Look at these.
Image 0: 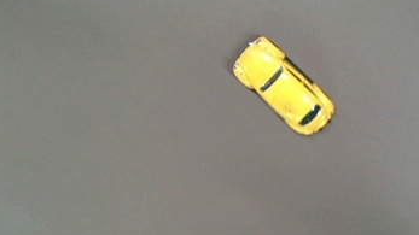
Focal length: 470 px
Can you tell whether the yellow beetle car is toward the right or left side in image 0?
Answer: right
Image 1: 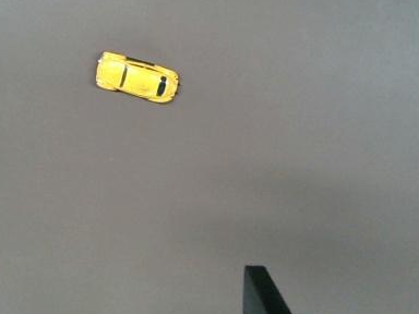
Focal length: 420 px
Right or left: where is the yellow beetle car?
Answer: left
